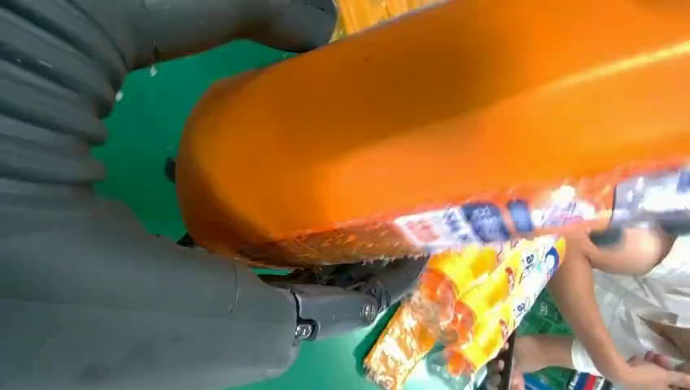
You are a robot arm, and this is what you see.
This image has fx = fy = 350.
Work out how far the spot at pixel (412,338) is from the camera's viewpoint. about 45.0 cm
